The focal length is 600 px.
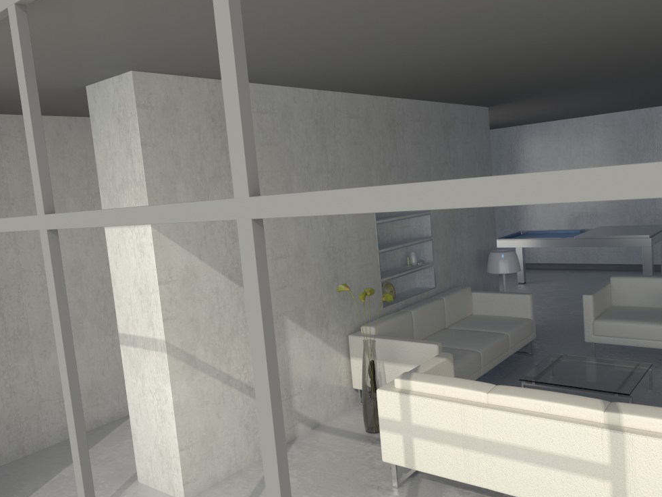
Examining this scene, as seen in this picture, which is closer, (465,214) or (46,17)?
(46,17)

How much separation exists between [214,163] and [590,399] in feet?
8.18

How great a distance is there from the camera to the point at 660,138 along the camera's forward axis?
8.97 m

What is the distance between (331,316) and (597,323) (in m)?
2.48

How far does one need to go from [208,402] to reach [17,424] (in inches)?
67.9

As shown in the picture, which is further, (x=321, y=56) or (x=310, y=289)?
(x=310, y=289)

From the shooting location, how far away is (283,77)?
391 cm

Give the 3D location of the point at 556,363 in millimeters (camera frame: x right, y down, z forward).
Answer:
(1818, 928, 4824)

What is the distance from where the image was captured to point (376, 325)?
4714 millimetres

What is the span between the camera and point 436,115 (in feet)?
19.4

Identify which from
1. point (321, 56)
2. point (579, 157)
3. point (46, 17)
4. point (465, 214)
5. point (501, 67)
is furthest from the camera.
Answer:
point (579, 157)

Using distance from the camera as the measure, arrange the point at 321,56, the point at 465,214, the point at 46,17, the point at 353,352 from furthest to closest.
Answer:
the point at 465,214 → the point at 353,352 → the point at 321,56 → the point at 46,17

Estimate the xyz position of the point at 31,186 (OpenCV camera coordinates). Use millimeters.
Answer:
(-2238, -466, 4473)

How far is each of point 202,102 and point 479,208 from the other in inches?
153

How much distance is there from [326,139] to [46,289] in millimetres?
2426

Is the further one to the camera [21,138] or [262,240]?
[21,138]

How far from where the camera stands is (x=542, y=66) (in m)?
4.39

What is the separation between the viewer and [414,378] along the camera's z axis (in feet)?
11.1

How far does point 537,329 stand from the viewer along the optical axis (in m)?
6.60

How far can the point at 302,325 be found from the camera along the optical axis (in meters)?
4.37

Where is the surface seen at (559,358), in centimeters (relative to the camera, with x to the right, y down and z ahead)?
(189, 91, 495)

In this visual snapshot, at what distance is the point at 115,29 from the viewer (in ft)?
8.17

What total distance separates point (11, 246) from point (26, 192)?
16.5 inches
